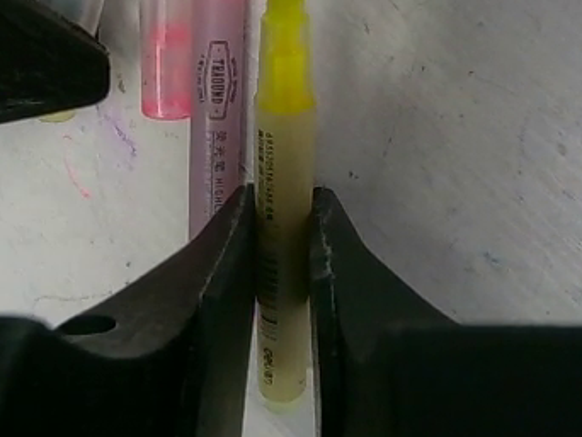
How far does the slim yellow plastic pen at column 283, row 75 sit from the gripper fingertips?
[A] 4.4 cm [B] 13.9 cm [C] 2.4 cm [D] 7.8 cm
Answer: A
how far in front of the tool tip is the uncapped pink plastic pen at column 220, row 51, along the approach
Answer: 1.9 cm
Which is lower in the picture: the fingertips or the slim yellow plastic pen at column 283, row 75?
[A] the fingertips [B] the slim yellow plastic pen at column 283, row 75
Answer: A
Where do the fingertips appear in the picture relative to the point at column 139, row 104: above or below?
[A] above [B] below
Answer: B
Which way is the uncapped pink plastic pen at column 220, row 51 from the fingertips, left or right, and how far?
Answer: left by 1.3 cm
